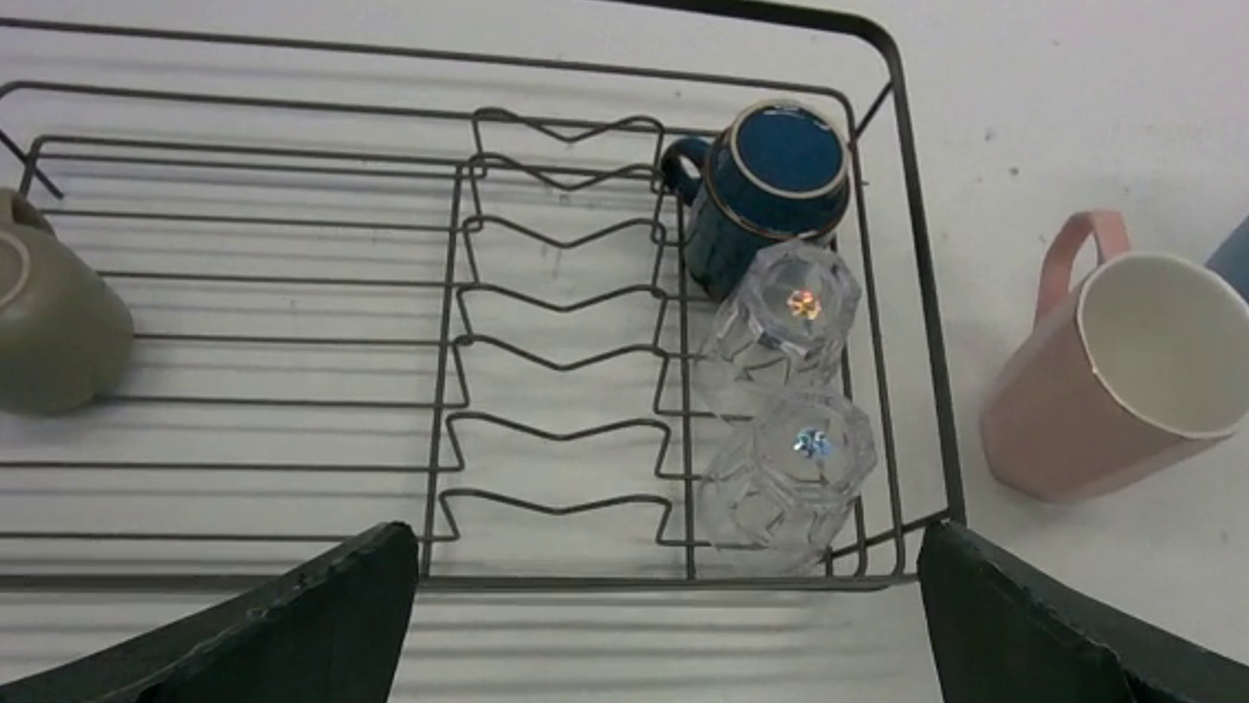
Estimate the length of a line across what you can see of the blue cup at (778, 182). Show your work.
True size ≈ 8.0 cm
Edges: (686, 225), (846, 152)
Apparent size = √((846 − 686)² + (225 − 152)²) = 176 px
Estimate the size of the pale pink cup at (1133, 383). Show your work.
True size ≈ 10.7 cm
Edges: (1088, 496), (1182, 261)
Apparent size = √((1182 − 1088)² + (496 − 261)²) = 253 px
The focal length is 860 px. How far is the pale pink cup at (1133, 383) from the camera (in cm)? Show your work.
Depth = focal length × true size ÷ apparent size = 860 × 10.7 ÷ 253 = 36.4 cm
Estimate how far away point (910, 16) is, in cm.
53.8
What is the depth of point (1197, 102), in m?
0.547
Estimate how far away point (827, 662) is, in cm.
37.6
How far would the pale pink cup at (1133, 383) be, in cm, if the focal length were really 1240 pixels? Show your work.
Depth = focal length × true size ÷ apparent size = 1240 × 10.7 ÷ 253 = 52.4 cm
